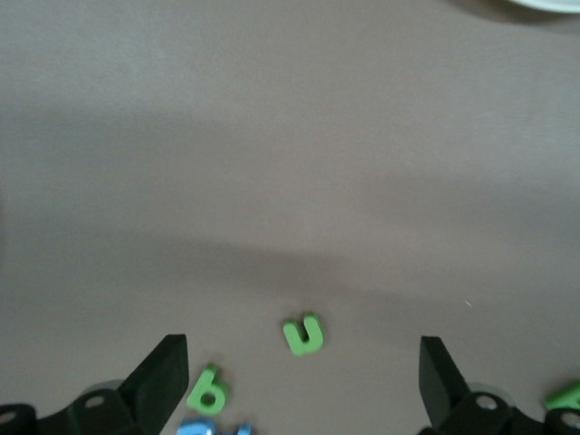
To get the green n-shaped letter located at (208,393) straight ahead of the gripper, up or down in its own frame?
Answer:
Down.
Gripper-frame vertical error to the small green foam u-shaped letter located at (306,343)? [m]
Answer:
0.033 m down.
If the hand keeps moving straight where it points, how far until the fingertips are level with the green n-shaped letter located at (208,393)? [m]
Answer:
0.104 m.
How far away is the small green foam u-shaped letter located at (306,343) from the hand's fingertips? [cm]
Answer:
9.8 cm.
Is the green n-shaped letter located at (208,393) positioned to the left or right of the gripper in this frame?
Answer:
Left.
